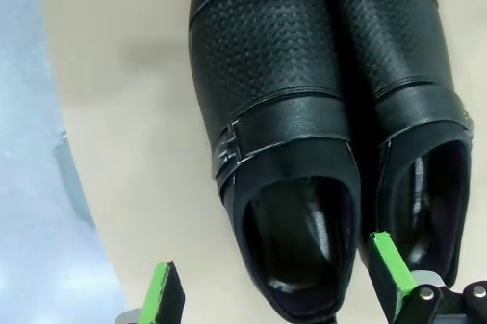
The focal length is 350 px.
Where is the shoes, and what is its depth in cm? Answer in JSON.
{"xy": [265, 52], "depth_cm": 18.1}
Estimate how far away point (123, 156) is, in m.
0.261
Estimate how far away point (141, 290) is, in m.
0.297
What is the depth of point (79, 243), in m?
1.282
